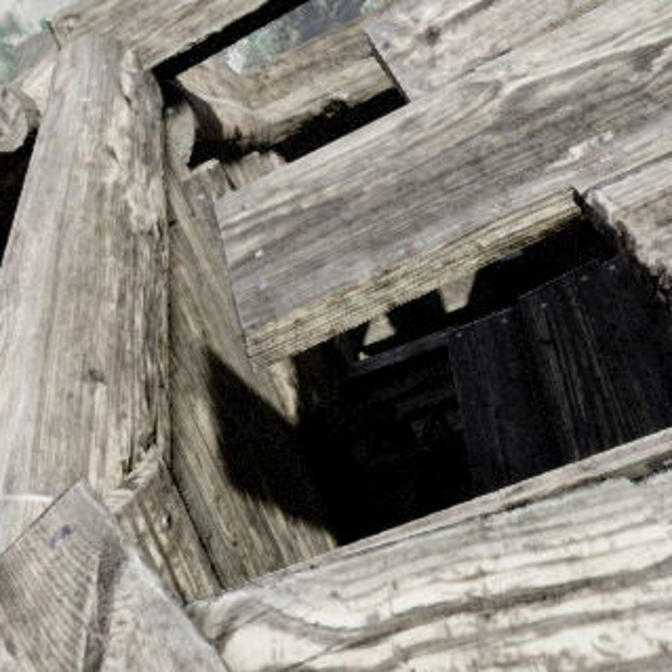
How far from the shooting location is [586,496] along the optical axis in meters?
0.94

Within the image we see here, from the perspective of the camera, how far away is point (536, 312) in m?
2.96

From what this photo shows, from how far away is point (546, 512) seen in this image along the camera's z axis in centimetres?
94

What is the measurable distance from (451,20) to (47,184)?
1.36m

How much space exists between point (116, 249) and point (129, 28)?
5.64 ft

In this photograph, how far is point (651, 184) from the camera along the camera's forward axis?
1328 millimetres

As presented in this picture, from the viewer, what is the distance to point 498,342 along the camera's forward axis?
3076 mm

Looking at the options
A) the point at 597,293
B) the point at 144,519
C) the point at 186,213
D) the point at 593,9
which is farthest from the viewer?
the point at 186,213

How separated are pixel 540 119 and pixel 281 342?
0.78 meters

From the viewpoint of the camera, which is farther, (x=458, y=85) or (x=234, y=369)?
(x=234, y=369)

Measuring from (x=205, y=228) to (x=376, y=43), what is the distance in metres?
1.51

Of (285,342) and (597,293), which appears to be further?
(597,293)

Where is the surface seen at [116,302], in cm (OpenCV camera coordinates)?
(-60, -9, 181)

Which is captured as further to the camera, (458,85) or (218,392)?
(218,392)

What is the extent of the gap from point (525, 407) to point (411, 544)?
189 centimetres

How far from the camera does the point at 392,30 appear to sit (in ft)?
7.03

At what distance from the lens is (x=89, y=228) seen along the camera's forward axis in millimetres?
2005

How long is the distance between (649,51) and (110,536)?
151cm

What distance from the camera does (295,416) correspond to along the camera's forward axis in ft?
11.9

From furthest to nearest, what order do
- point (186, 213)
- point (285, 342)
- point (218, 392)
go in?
point (186, 213) → point (218, 392) → point (285, 342)

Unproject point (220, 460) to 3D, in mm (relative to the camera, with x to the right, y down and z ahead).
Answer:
(-396, 423, 2240)

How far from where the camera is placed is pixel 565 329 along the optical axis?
110 inches

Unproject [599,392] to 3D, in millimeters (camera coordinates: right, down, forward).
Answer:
(960, 215, 2509)
